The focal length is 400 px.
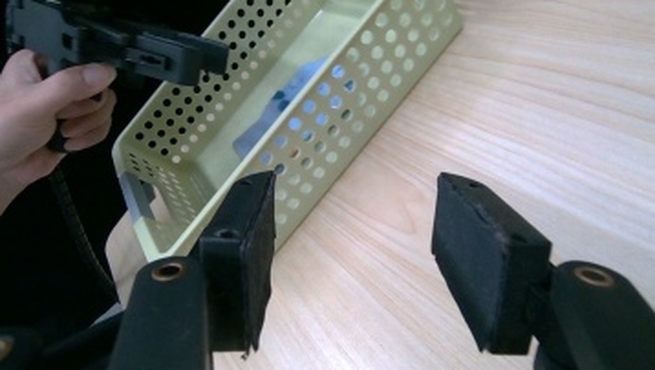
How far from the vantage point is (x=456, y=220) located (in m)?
0.090

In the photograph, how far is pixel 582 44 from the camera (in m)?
0.249

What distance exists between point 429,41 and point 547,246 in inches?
10.19

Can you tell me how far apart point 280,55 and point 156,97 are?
0.468ft

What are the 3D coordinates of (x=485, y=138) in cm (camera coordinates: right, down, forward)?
(10.2, -3.0, 25.9)

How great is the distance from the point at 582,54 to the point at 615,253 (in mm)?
128

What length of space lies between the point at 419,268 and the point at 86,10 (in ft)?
0.914

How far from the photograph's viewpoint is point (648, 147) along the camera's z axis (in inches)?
8.04

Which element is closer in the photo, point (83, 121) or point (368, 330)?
point (368, 330)

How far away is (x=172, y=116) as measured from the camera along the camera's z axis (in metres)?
0.409

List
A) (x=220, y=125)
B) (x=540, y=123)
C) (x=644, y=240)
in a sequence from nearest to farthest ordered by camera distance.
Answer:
1. (x=644, y=240)
2. (x=540, y=123)
3. (x=220, y=125)

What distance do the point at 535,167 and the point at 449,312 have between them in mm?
96

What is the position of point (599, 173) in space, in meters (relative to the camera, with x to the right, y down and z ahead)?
(0.142, -0.006, 0.212)

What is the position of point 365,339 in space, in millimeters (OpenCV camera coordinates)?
(22, 93, 243)

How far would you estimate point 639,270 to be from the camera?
184mm

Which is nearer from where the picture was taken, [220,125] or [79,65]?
[79,65]

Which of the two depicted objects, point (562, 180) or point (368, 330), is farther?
point (368, 330)

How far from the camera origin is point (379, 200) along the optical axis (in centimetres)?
28.4

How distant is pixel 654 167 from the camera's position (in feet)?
0.653

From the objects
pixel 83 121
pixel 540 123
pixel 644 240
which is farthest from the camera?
pixel 83 121

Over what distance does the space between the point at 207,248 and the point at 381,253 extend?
204 millimetres

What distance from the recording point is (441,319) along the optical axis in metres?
0.224

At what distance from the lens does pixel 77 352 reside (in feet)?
0.200
